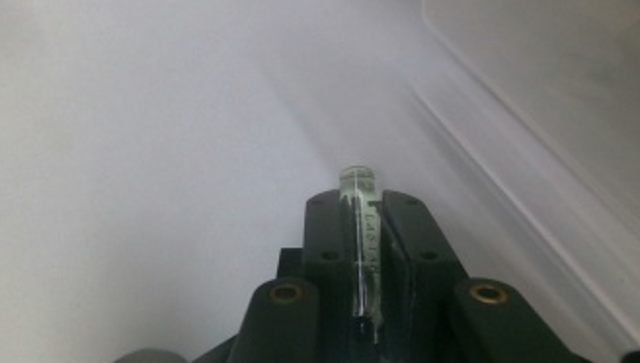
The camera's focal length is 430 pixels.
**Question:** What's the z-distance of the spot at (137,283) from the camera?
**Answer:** roughly 11.7 centimeters

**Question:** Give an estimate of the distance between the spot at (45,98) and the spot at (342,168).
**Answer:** roughly 11.6 centimeters

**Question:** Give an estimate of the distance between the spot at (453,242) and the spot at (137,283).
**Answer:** roughly 8.8 centimeters

